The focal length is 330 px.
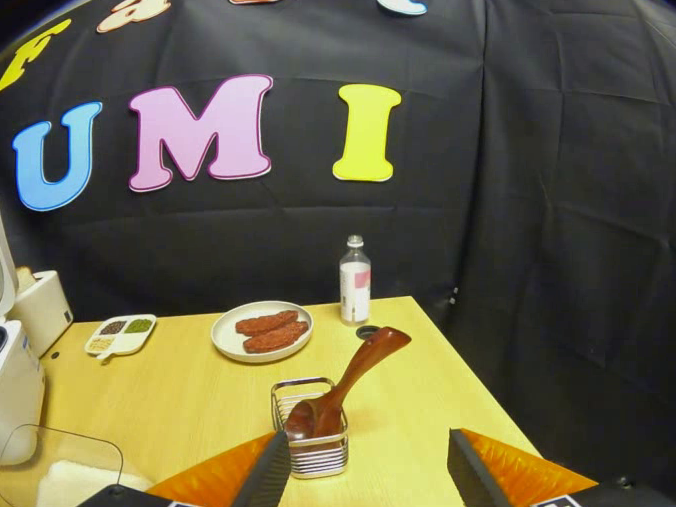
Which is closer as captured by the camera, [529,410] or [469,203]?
[529,410]

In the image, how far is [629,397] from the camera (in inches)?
17.52

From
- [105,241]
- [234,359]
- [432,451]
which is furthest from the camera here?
[105,241]

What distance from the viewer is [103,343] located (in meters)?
0.527

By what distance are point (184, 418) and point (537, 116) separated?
1105 millimetres

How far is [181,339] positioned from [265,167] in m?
0.487

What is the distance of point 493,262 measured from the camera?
34.28 inches

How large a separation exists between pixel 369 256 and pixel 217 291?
431 millimetres

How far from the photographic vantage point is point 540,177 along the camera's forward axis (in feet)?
2.360

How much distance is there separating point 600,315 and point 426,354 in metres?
0.477

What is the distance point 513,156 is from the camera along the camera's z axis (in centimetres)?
79.1

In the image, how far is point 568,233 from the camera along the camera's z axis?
654 mm

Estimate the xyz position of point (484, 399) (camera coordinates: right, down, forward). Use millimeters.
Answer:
(214, 238, 388)

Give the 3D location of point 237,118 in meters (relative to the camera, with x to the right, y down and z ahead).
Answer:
(-0.248, -0.381, 0.696)

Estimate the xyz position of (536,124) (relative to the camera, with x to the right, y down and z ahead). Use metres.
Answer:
(0.534, -0.438, 0.706)

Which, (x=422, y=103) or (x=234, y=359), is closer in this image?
(x=234, y=359)

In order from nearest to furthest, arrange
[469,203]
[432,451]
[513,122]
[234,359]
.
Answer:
[432,451], [234,359], [513,122], [469,203]

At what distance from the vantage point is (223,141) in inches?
27.73

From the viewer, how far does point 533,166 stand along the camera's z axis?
2.409 ft

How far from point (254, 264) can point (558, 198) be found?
813mm

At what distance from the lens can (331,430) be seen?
0.891ft

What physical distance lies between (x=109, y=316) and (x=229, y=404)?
1.937 feet
